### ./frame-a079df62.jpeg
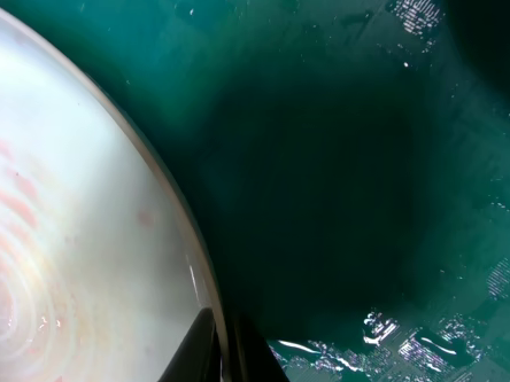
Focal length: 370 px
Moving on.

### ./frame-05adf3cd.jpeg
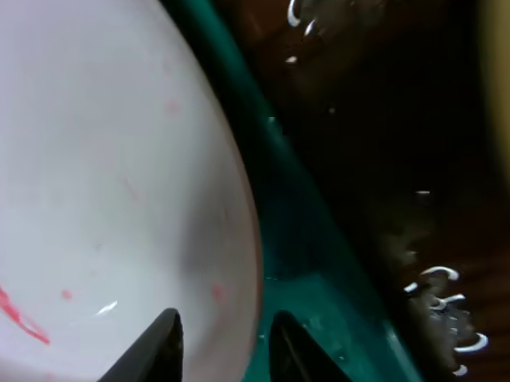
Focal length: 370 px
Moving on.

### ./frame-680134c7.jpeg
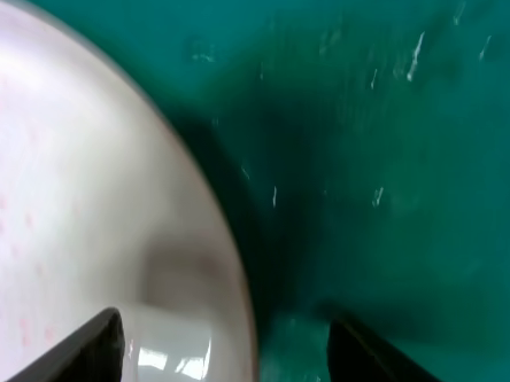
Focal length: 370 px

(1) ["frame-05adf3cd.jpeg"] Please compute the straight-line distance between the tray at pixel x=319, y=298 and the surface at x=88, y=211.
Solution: 75 mm
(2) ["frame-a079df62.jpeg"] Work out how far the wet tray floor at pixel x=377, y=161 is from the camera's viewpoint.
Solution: 83 mm
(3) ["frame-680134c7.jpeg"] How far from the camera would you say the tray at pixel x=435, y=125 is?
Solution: 97 mm
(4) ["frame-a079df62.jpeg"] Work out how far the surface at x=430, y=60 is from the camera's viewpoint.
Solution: 77 mm
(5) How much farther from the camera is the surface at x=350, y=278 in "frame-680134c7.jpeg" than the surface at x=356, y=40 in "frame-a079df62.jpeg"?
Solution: 25 mm
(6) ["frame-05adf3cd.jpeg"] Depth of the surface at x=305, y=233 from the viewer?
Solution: 103 mm
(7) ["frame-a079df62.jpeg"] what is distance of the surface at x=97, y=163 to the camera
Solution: 93 mm
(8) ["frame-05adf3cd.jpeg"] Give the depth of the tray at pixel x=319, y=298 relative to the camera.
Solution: 109 mm
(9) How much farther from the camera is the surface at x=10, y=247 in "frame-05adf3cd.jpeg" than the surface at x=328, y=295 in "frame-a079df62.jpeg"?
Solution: 32 mm
